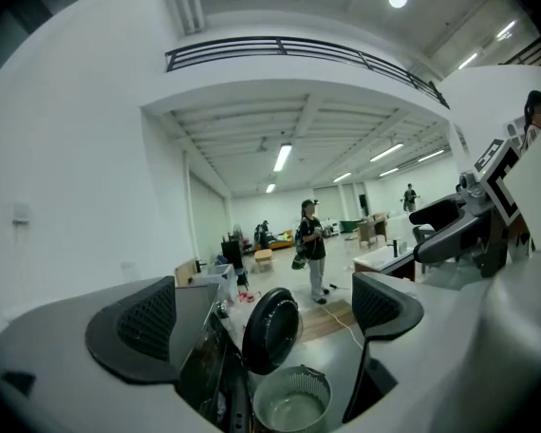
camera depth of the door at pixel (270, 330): 0.57 m
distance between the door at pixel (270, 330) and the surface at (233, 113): 2.33 m
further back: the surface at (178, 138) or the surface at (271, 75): the surface at (178, 138)
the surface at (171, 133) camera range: 1.52 m
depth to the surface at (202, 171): 2.97 m
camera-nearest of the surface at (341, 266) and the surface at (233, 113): the surface at (233, 113)
